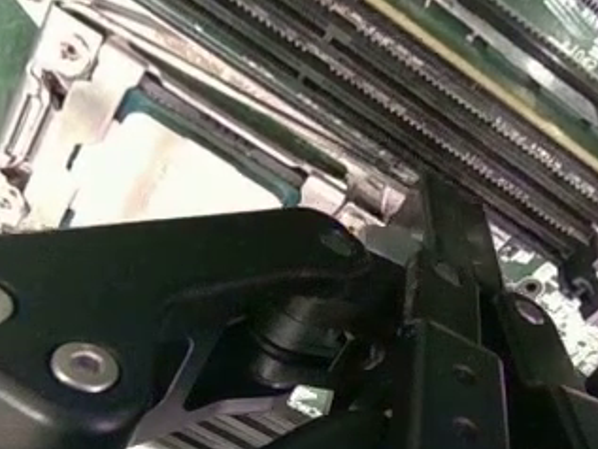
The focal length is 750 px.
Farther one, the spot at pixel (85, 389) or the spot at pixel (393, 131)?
spot at pixel (393, 131)
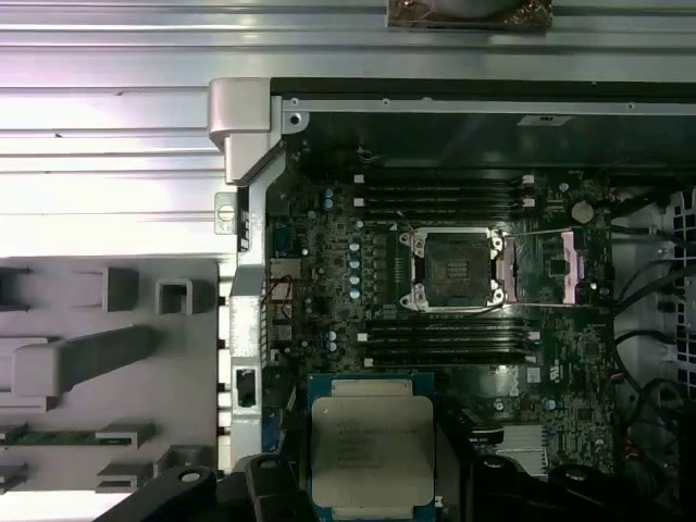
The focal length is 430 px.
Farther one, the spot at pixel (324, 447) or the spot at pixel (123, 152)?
spot at pixel (123, 152)
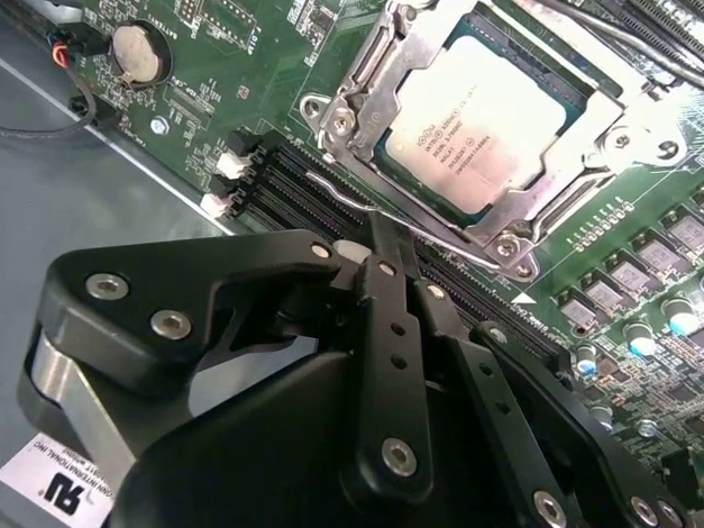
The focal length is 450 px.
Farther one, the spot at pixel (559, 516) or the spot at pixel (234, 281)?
spot at pixel (234, 281)
